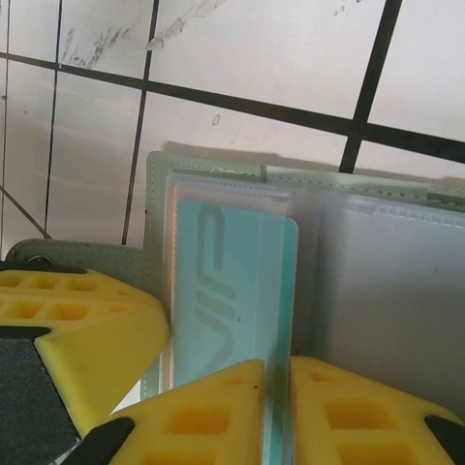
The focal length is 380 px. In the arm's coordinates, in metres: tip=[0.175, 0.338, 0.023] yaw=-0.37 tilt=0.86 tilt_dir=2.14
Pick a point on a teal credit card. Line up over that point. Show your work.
Teal credit card: pixel (234, 275)
Where the gripper would land: (280, 376)
Gap right in the picture ≈ -0.016 m
Gap up in the picture ≈ 0.024 m
Picture right, in the arm's axes = (cos(yaw), sin(yaw)) = (cos(-0.37), sin(-0.37)) = (0.932, -0.362)
Picture up, in the arm's axes = (-sin(yaw), cos(yaw)) = (0.362, 0.932)
Move = gap right * picture right + gap up * picture up = -0.016 * (0.932, -0.362) + 0.024 * (0.362, 0.932) = (-0.006, 0.028) m
Target = tip + move = (0.175, 0.338) + (-0.006, 0.028) = (0.169, 0.366) m
Distance to move = sqrt((-0.006)^2 + 0.028^2) = 0.029 m
Already lined up (within 0.02 m)? 0.029 >= 0.02, so no
